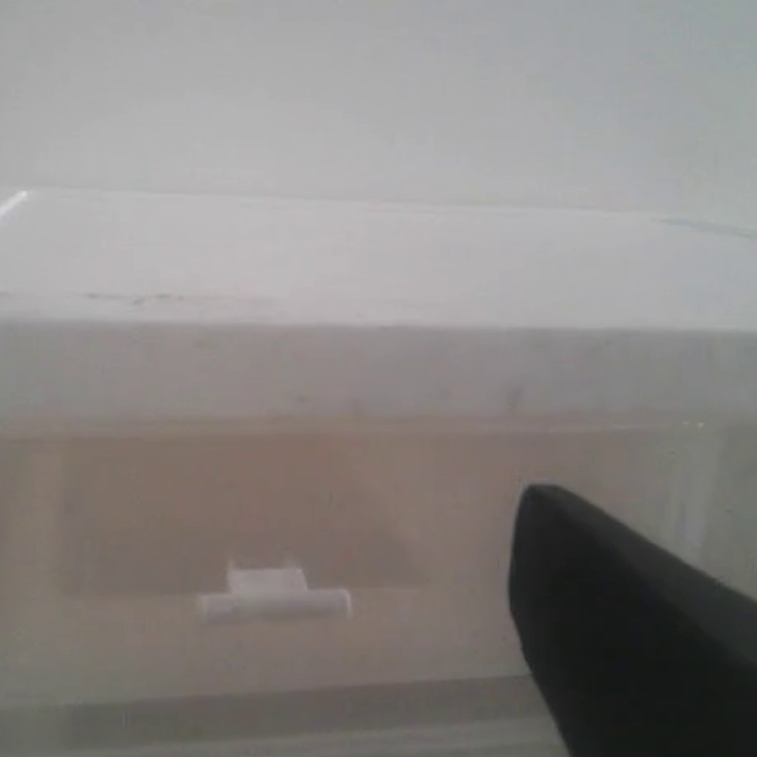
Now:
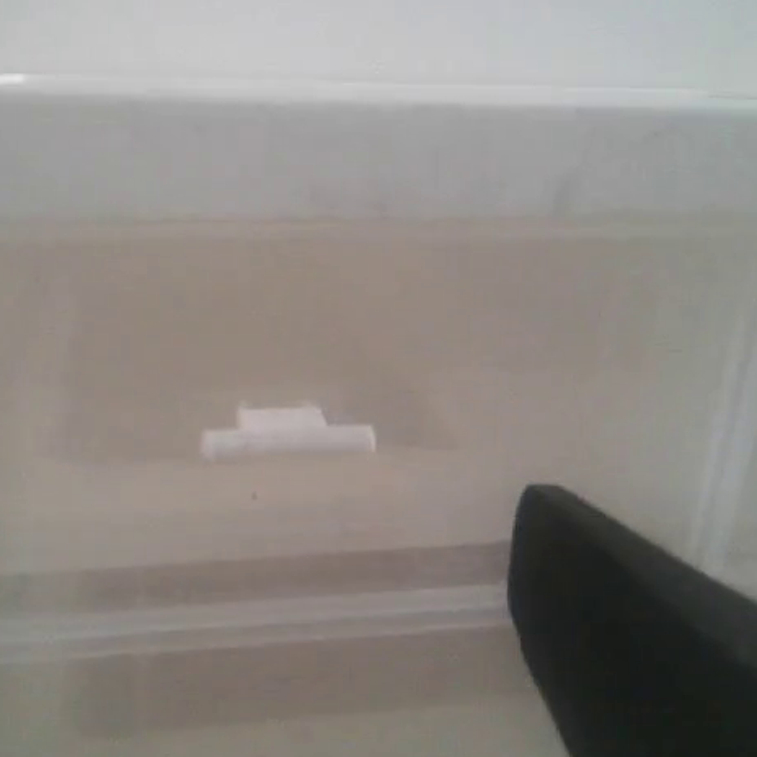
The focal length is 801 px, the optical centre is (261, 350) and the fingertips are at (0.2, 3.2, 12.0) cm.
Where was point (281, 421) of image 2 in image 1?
[267, 584]
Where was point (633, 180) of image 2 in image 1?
[575, 385]
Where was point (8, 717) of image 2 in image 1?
out of view
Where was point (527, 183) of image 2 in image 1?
[484, 389]
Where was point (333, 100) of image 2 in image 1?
[318, 325]
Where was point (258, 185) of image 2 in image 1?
[251, 393]
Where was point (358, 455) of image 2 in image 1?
[336, 614]
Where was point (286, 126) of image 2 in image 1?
[276, 346]
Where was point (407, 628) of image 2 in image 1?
out of view
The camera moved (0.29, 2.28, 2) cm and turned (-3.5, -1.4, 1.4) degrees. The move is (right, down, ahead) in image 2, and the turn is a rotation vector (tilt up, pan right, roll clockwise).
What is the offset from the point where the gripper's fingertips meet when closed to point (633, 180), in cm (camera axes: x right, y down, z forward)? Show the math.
In image 1: (575, 385)
Lens distortion: small
With the camera's turn undone = (575, 385) rotated by (3.5, 1.4, -1.4) degrees = (598, 328)
Shift in y = 328 - 180 = 148 px
Pixels from centre = 328 - 350 = -22 px
Depth = (focal length * move down - pixels from centre * move ahead) / shift = (801 * 2.28 - (-22) * 2) / 148 = (1826.28 - (-44)) / 148 = 1870.28 / 148 = 12.6 cm
Right of the camera = (x - centre x) * depth / focal length = (633 - 261) * 12.6 / 801 = 5.9 cm
Down from the camera = (y - centre y) * depth / focal length = (180 - 350) * 12.6 / 801 = -2.7 cm
Offset = (right, down, depth) - fingertips = (5.9, -2.7, 12.6) - (0.2, 3.2, 12.0) = (5.7, -5.9, 0.6) cm
If I closed now, would that point be between the fingertips? no
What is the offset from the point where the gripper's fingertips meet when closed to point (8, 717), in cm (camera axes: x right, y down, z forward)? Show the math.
In image 1: out of view, so can't triangulate
Estimated depth ~ 16.5 cm
Right of the camera = (x - centre x) * depth / focal length = (8 - 261) * 16.5 / 801 = -5.2 cm
Down from the camera = (y - centre y) * depth / focal length = (717 - 350) * 16.5 / 801 = 7.6 cm
Offset = (right, down, depth) - fingertips = (-5.2, 7.6, 16.5) - (0.2, 3.2, 12.0) = (-5.4, 4.4, 4.5) cm
If I closed now, would that point be between the fingertips? no
